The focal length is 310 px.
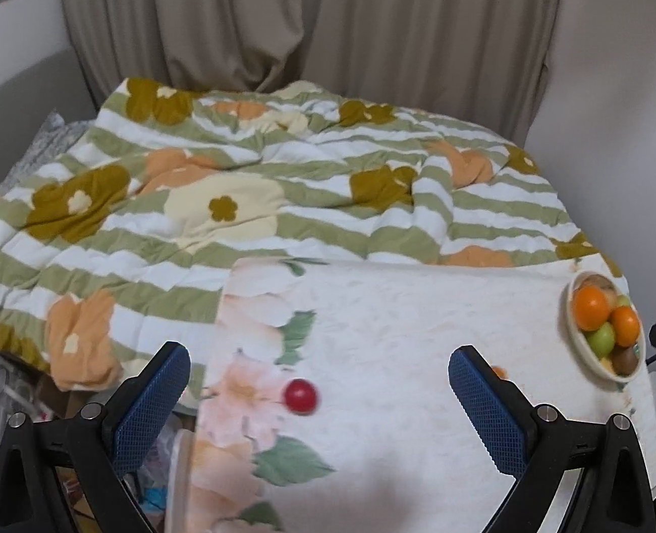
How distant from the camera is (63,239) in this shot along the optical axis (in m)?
0.56

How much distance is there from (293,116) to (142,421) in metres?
1.03

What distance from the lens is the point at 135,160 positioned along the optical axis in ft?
2.29

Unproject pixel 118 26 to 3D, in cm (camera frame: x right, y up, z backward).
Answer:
(-86.9, 99.4, -77.1)

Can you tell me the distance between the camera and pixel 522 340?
13.03 inches

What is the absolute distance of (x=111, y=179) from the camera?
0.66 meters

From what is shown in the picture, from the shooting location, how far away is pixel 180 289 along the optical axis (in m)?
0.55

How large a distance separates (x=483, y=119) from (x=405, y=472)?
1.58 meters

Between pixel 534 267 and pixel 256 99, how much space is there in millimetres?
1053

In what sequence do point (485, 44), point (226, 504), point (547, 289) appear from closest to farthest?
point (226, 504), point (547, 289), point (485, 44)

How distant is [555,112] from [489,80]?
36.0 cm

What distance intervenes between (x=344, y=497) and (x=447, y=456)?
0.349 feet

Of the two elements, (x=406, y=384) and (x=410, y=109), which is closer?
(x=406, y=384)

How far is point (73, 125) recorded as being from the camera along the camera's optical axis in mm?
805

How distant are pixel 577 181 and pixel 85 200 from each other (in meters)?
1.65

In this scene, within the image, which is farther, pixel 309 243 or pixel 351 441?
pixel 309 243

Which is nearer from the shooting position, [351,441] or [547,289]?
[351,441]

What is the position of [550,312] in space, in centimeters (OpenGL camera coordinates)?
(31.8, -6.8, -36.0)

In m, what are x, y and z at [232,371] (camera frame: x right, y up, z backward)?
(-0.094, -0.104, -0.286)

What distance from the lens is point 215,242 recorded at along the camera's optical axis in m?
0.63

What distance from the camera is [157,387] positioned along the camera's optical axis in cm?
8.1

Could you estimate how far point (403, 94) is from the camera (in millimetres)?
1229

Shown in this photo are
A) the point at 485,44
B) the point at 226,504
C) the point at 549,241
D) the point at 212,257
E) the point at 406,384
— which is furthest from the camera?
the point at 485,44
